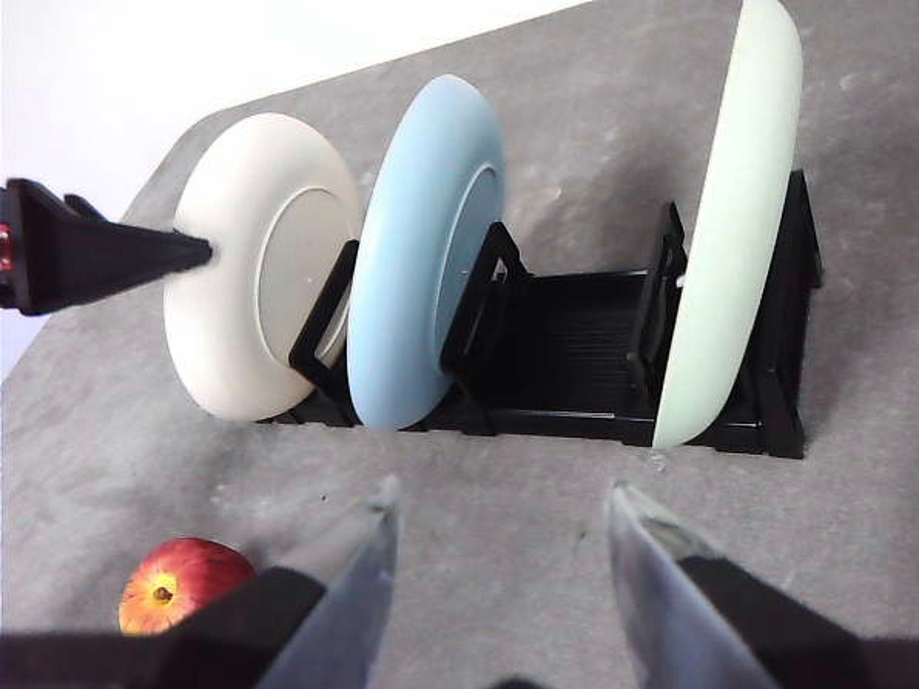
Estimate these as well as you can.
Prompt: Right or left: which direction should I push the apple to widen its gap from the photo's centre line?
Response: left

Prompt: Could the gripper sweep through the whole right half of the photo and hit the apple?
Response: no

